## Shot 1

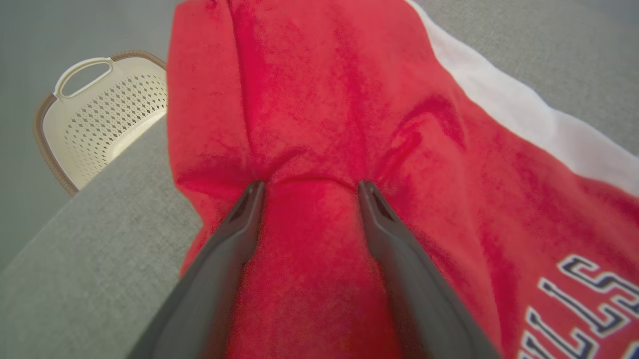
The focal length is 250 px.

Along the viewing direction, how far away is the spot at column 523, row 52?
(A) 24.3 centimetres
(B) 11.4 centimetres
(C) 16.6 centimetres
C
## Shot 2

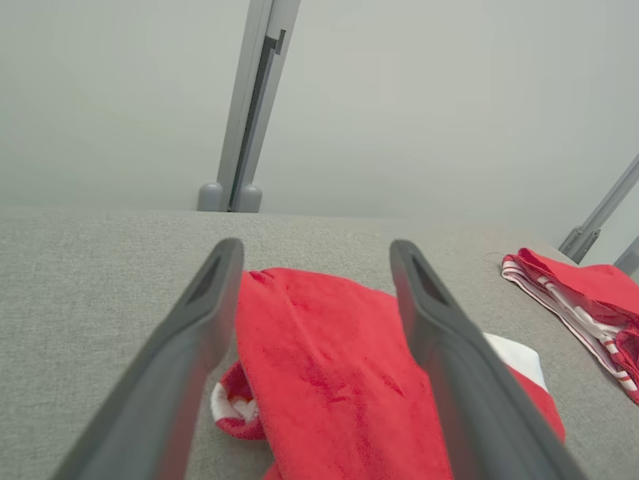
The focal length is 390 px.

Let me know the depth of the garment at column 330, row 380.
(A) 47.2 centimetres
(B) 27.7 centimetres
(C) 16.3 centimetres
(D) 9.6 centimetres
C
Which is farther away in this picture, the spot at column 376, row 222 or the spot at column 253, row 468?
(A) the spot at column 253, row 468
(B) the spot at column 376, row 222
B
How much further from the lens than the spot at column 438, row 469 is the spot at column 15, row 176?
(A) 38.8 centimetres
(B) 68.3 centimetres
A
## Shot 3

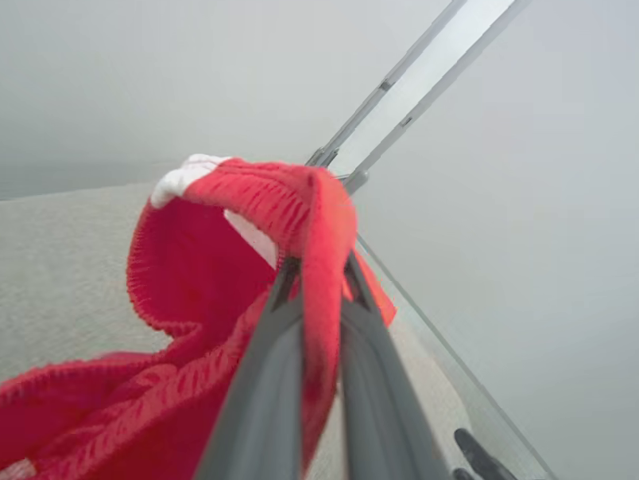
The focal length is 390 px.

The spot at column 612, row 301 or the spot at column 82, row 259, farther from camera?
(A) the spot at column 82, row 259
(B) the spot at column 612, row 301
B
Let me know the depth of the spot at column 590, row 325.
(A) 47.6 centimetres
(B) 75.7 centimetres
B
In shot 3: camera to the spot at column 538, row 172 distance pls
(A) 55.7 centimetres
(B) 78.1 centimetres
B
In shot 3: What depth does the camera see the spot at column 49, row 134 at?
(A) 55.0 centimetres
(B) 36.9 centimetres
A
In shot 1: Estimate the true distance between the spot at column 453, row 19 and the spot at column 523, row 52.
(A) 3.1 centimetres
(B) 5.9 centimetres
B
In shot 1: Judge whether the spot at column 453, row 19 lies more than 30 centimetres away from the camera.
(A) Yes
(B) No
B
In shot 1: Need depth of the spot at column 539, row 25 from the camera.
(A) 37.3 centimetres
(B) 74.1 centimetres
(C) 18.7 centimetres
C
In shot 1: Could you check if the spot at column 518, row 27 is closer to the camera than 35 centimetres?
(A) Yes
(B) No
A
